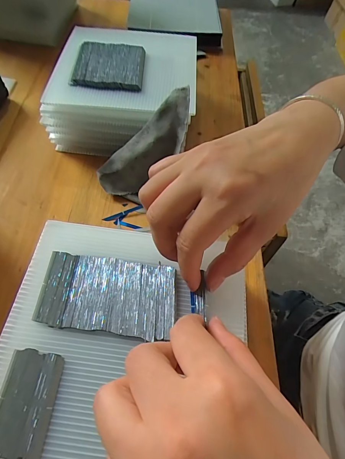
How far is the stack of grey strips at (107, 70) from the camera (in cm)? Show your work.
Edges: (75, 62), (144, 70)
Real span: about 8.0 cm
Span in pixels = sqrt((144 - 75)^2 + (70 - 62)^2) = 69 px
Focal length: about 290 px
Depth = focal length * real span / span in pixels = 290 * 8.0 / 69 = 33.6 cm
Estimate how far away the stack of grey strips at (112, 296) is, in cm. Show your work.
Edges: (41, 286), (176, 306)
Real span: about 9.7 cm
Span in pixels = sqrt((176 - 41)^2 + (306 - 286)^2) = 136 px
Depth = focal length * real span / span in pixels = 290 * 9.7 / 136 = 20.7 cm
